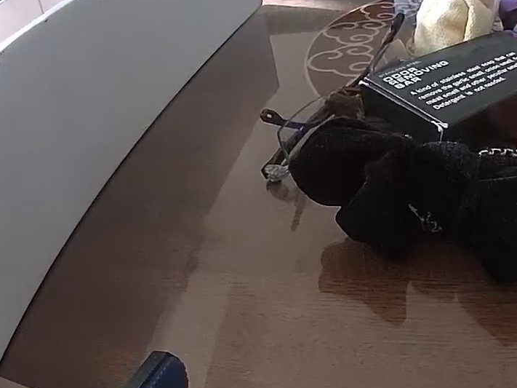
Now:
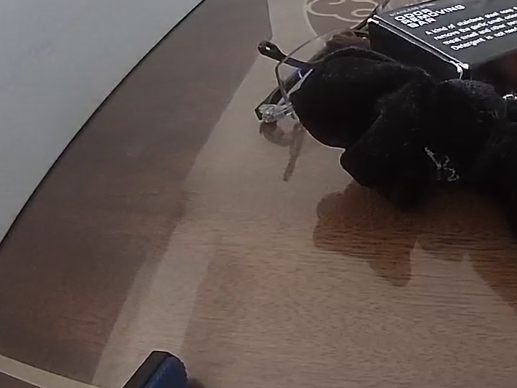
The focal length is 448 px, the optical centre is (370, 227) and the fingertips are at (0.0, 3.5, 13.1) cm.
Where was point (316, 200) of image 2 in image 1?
[319, 251]
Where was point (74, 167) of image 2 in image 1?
[99, 225]
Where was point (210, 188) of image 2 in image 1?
[224, 243]
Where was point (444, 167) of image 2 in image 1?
[427, 220]
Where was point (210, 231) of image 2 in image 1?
[225, 283]
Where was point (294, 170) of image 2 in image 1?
[300, 221]
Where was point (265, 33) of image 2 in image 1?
[270, 87]
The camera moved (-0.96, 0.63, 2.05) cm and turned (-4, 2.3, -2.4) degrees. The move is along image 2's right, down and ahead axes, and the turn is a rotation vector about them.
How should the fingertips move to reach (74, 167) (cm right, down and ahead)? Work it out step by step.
Match in image 1: (99, 225)
Lens distortion: too large to triangulate
Depth by eye ≈ 17.3 cm
Right of the camera ≈ -13.7 cm
Down from the camera ≈ -2.8 cm
From the fingertips = (right, down, depth) − fingertips = (-13.7, -2.8, 17.3) − (0.0, 3.5, 13.1) = (-13.7, -6.3, 4.2) cm
If I closed now, would that point be between the fingertips? no
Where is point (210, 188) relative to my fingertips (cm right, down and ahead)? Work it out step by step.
Match in image 1: (224, 243)
Lens distortion: too large to triangulate
Depth by eye ≈ 16.1 cm
Right of the camera ≈ -6.0 cm
Down from the camera ≈ -1.5 cm
From the fingertips = (right, down, depth) − fingertips = (-6.0, -1.5, 16.1) − (0.0, 3.5, 13.1) = (-6.0, -5.0, 3.0) cm
If I closed now, would that point be between the fingertips? no
